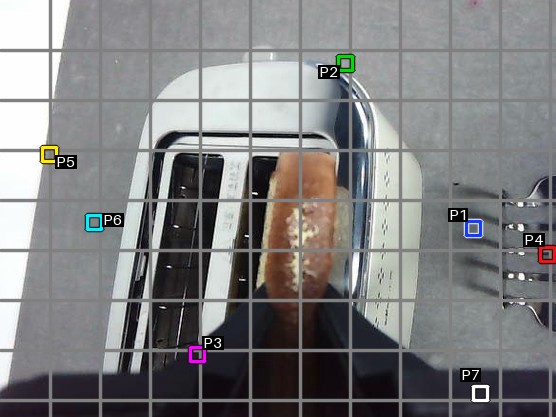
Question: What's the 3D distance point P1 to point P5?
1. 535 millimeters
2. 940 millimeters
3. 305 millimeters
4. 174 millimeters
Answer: 1.

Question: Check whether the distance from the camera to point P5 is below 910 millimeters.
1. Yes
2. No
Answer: 1.

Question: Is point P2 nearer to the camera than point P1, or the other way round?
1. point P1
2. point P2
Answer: 1.

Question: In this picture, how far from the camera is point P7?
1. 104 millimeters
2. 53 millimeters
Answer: 2.

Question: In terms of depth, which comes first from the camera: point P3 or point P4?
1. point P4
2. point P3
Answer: 2.

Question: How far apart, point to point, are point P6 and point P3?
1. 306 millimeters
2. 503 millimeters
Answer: 2.

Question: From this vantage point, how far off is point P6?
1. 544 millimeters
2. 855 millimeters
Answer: 1.

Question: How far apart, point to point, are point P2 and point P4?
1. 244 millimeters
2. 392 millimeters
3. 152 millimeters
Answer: 1.

